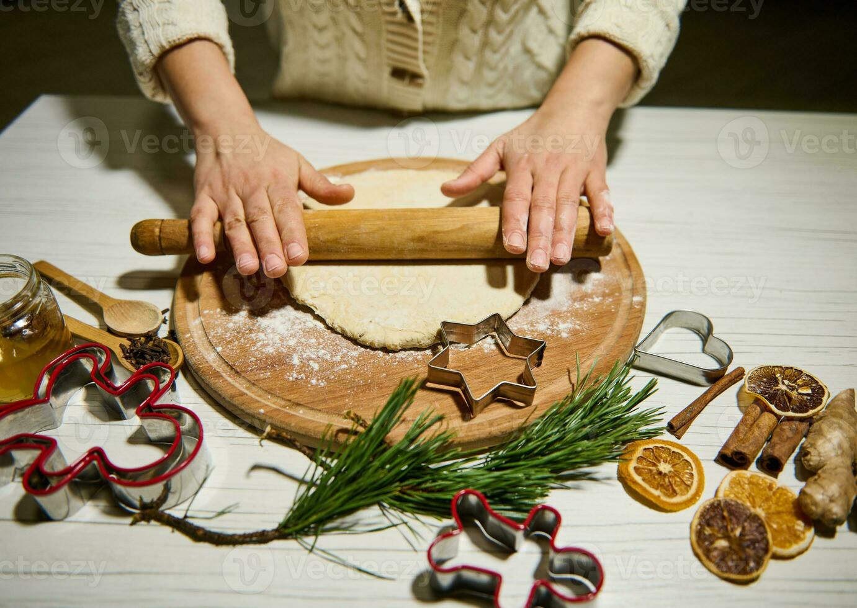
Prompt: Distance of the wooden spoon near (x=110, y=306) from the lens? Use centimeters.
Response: 58.7 centimeters

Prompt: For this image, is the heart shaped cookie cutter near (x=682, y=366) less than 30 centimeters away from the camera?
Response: No

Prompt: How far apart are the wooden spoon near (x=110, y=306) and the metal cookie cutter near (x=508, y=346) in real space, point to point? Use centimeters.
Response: 30.6 centimeters

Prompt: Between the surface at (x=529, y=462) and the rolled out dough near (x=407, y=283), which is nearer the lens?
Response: The surface at (x=529, y=462)

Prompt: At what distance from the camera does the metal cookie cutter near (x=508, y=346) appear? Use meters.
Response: 0.560 meters

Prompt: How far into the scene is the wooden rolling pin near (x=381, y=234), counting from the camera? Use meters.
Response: 0.592 meters

